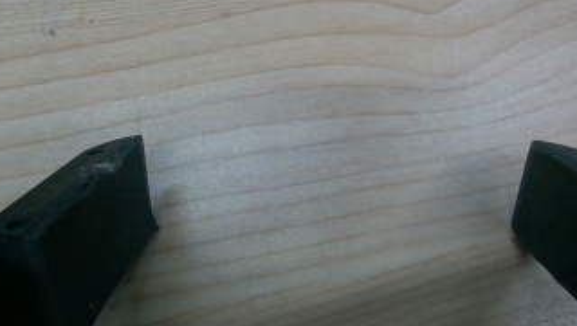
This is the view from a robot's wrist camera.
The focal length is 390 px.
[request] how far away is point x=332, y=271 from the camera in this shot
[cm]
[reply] 10 centimeters
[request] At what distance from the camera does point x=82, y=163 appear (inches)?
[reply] 3 inches
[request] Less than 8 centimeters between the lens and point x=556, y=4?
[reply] no
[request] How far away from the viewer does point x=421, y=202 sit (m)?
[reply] 0.10 meters
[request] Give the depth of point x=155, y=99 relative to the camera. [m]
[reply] 0.12 meters
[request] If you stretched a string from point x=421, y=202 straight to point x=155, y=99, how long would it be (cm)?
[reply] 8 centimeters
